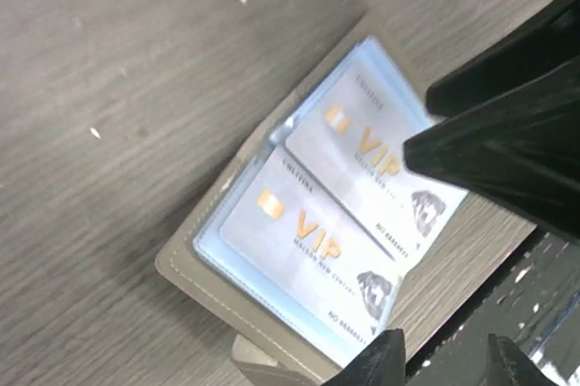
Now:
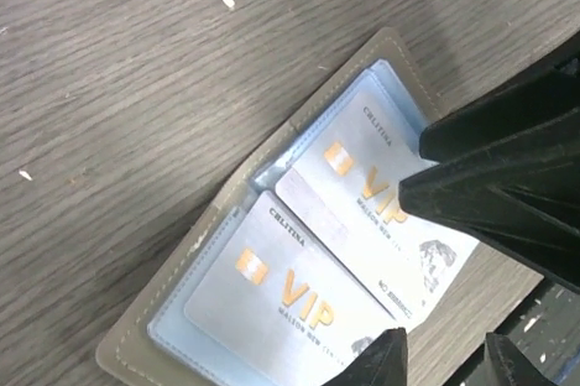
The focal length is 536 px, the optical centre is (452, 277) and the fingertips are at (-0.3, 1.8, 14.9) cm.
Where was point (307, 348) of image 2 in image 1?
[319, 274]
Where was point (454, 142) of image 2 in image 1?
[455, 100]
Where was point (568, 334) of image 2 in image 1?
[558, 287]
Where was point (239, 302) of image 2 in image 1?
[262, 231]
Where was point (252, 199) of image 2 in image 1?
[268, 152]
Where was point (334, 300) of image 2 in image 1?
[340, 237]
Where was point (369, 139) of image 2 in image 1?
[362, 103]
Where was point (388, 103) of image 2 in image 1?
[378, 73]
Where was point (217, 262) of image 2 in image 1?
[243, 198]
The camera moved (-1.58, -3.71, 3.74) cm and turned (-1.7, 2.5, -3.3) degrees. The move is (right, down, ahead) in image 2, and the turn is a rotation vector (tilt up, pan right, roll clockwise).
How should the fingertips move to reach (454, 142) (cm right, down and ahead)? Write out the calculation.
Same point in image 1: (455, 100)
Lens distortion: small
Corrected for the turn = (455, 100) rotated by (1.7, -2.5, 3.3) degrees = (442, 82)
Disparity in y = 82 - 142 = -60 px
Pixels from centre = 82 - 277 = -195 px
Depth = (focal length × move down - pixels from centre × move ahead) / disparity = (536 × (-3.71) - (-195) × 3.74) / (-60) = (-1988.56 - (-729.3)) / (-60) = -1259.26 / (-60) = 21.0 cm
Right of the camera = (x - centre x) × depth / focal length = (454 - 452) × 21.0 / 536 = 0.1 cm
Down from the camera = (y - centre y) × depth / focal length = (142 - 277) × 21.0 / 536 = -5.3 cm
Offset = (right, down, depth) - fingertips = (0.1, -5.3, 21.0) - (-0.3, 1.8, 14.9) = (0.4, -7.1, 6.1) cm
Between the fingers? no
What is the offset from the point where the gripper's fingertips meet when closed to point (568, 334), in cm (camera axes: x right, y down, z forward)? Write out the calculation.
Same point in image 1: (558, 287)
Lens distortion: small
Corrected for the turn = (558, 287) rotated by (1.7, -2.5, 3.3) degrees = (534, 276)
Disparity in y = 276 - 334 = -58 px
Pixels from centre = 276 - 277 = -1 px
Depth = (focal length × move down - pixels from centre × move ahead) / disparity = (536 × (-3.71) - (-1) × 3.74) / (-58) = (-1988.56 - (-3.74)) / (-58) = -1984.82 / (-58) = 34.2 cm
Right of the camera = (x - centre x) × depth / focal length = (568 - 452) × 34.2 / 536 = 7.4 cm
Down from the camera = (y - centre y) × depth / focal length = (334 - 277) × 34.2 / 536 = 3.6 cm
Offset = (right, down, depth) - fingertips = (7.4, 3.6, 34.2) - (-0.3, 1.8, 14.9) = (7.7, 1.8, 19.3) cm
Between the fingers? no
